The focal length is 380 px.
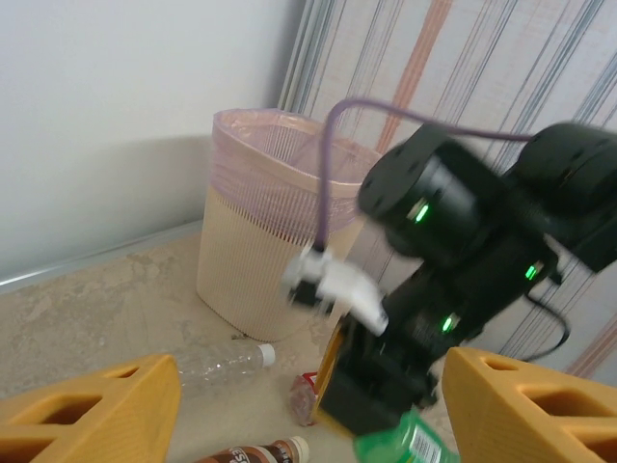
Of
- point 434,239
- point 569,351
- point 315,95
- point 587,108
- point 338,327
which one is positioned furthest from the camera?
point 315,95

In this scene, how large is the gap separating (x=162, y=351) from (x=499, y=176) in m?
0.494

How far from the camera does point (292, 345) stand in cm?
61.8

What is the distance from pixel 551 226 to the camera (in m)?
0.209

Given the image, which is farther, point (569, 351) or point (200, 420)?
point (569, 351)

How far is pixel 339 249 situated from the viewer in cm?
56.1

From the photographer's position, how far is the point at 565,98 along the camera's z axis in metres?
0.613

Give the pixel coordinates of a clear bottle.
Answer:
(217, 365)

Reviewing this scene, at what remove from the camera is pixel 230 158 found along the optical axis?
1.611 feet

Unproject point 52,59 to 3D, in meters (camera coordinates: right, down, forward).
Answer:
(-0.358, -0.241, 0.527)

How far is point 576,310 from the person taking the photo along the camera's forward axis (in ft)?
2.200

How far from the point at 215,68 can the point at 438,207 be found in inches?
27.02

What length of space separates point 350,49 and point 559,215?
27.15 inches

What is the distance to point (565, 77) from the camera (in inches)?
23.91

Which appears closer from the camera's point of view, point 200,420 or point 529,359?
point 200,420

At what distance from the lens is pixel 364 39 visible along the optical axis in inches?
30.20

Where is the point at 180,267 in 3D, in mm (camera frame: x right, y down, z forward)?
(-231, 72, 701)

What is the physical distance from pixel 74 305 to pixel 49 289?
1.99 inches
